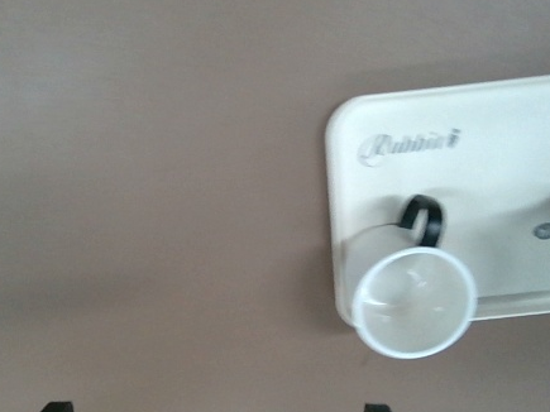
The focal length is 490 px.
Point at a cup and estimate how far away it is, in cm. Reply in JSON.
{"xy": [412, 295], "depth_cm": 47.0}
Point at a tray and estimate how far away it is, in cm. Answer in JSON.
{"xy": [493, 149], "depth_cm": 42.9}
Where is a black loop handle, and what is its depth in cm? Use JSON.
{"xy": [420, 201], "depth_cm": 39.8}
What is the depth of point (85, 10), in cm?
39.9
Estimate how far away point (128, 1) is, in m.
0.397
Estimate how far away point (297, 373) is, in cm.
50.2
